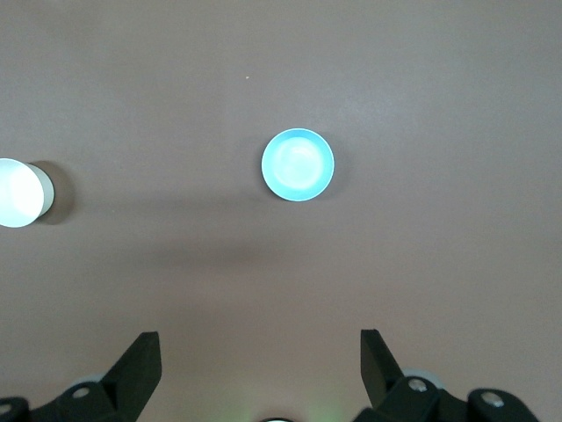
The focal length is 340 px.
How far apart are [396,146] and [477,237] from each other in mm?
226

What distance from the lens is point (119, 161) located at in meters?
0.612

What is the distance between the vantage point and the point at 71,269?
2.145ft

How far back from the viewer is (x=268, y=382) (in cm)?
68.4

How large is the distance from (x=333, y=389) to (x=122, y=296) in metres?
0.459

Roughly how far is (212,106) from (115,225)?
0.941ft

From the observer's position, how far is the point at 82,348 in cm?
68.5

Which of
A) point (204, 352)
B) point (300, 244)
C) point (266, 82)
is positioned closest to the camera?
point (266, 82)

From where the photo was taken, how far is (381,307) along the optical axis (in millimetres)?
646

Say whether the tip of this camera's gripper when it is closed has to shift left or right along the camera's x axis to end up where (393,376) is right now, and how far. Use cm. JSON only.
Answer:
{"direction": "right", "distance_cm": 4.8}

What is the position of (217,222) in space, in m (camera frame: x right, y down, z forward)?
(-0.121, 0.019, 0.627)

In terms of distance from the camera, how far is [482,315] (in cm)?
64.2

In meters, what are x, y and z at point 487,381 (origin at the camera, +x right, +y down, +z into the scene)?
(0.406, 0.334, 0.667)

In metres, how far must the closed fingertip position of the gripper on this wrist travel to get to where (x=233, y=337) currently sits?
0.545

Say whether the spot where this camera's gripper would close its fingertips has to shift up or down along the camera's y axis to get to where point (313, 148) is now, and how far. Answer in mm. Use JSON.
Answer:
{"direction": "up", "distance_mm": 170}

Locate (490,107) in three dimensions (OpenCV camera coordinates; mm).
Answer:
(353, -178, 573)

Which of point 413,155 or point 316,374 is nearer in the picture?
point 413,155

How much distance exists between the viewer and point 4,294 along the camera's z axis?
66.9cm

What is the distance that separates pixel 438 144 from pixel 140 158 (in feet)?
1.729

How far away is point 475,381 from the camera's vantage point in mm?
668

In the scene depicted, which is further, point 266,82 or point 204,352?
point 204,352

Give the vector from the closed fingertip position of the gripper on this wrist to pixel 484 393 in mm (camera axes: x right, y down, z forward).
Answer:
(69, -7, -66)

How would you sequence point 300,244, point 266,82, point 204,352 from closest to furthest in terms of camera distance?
point 266,82 < point 300,244 < point 204,352

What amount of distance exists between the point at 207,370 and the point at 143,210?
34.5cm

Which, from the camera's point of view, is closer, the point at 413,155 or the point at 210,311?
the point at 413,155

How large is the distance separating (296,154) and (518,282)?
0.478 meters

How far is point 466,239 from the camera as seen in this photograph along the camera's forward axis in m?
0.616
